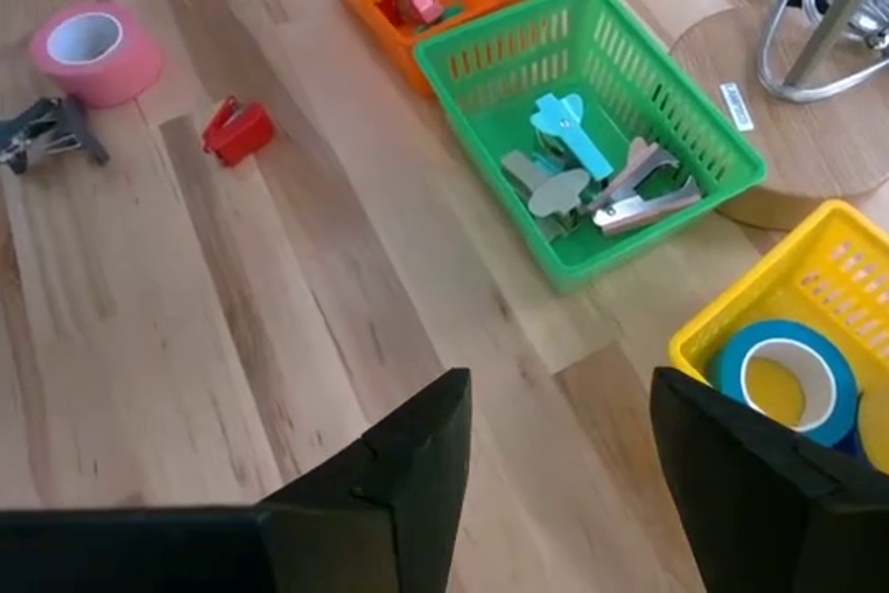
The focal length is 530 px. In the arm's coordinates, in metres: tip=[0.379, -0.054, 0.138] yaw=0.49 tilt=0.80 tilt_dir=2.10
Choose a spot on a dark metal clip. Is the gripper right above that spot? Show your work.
Dark metal clip: pixel (40, 134)
Where the gripper would land: (557, 476)
Error right in the image: about -0.294 m
Error up in the image: about 0.185 m
Image right, in the arm's axes = (cos(yaw), sin(yaw)) = (cos(0.49), sin(0.49)) = (0.882, 0.471)
Image up, in the arm's axes = (-sin(yaw), cos(yaw)) = (-0.471, 0.882)
Move = error right * image right + error up * image up = -0.294 * (0.882, 0.471) + 0.185 * (-0.471, 0.882) = (-0.346, 0.025) m
Target = tip + move = (0.379, -0.054) + (-0.346, 0.025) = (0.033, -0.029) m
Distance to move = sqrt((-0.346)^2 + 0.025^2) = 0.347 m
Lined up (within 0.02 m)? 0.347 >= 0.02, so no
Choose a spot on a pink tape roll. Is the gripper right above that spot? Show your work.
Pink tape roll: pixel (94, 48)
Where the gripper would land: (557, 476)
Error right in the image: about -0.281 m
Error up in the image: about 0.249 m
Image right, in the arm's axes = (cos(yaw), sin(yaw)) = (cos(0.49), sin(0.49)) = (0.882, 0.471)
Image up, in the arm's axes = (-sin(yaw), cos(yaw)) = (-0.471, 0.882)
Move = error right * image right + error up * image up = -0.281 * (0.882, 0.471) + 0.249 * (-0.471, 0.882) = (-0.365, 0.087) m
Target = tip + move = (0.379, -0.054) + (-0.365, 0.087) = (0.014, 0.033) m
Distance to move = sqrt((-0.365)^2 + 0.087^2) = 0.375 m
Lined up (within 0.02 m)? 0.375 >= 0.02, so no
